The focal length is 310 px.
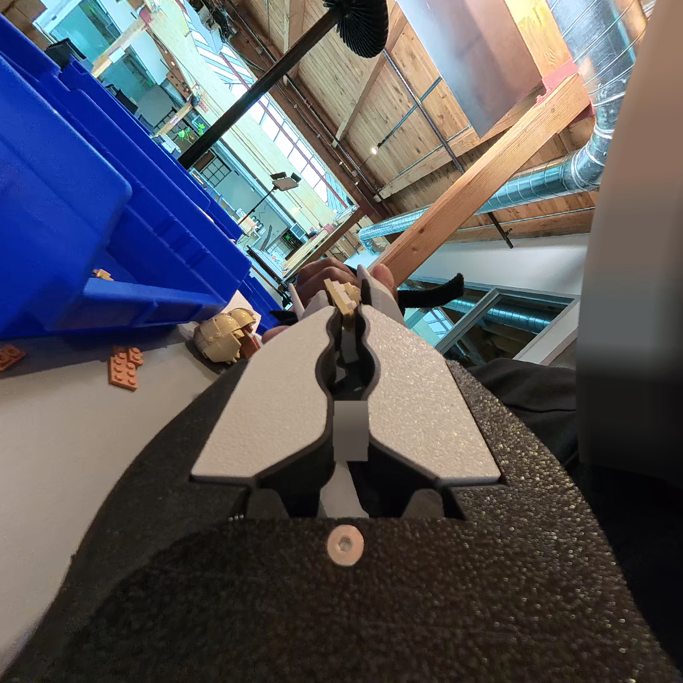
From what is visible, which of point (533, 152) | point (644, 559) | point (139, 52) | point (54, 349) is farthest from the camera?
point (139, 52)

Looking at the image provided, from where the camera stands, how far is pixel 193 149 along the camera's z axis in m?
1.26

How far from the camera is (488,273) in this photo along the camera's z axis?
3.58 meters

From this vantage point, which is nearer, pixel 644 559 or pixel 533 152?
pixel 644 559

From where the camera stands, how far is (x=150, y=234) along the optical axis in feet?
1.08

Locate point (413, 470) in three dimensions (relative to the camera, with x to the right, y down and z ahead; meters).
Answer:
(0.015, 0.027, 0.064)

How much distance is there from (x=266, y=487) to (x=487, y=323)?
4.63 meters

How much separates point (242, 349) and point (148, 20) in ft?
23.89

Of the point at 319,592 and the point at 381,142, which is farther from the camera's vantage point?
the point at 381,142

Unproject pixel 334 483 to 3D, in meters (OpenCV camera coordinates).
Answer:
(-0.006, 0.155, 0.341)

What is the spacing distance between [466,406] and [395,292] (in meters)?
0.14

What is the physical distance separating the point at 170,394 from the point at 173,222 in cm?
20.0

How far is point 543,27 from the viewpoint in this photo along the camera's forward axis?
1640 millimetres

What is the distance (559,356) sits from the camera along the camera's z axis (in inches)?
85.89

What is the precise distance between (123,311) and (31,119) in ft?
0.30

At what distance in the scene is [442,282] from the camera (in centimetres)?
429.8

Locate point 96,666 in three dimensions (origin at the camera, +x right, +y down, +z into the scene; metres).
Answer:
(-0.030, 0.040, 0.040)

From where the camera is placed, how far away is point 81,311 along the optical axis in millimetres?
155

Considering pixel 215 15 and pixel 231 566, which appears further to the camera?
pixel 215 15

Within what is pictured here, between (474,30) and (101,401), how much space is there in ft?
8.26

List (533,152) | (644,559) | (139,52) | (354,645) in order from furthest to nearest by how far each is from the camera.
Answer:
(139,52) > (533,152) > (644,559) > (354,645)

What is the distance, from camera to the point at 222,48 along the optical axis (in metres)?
4.84

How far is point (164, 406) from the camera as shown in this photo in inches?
8.57
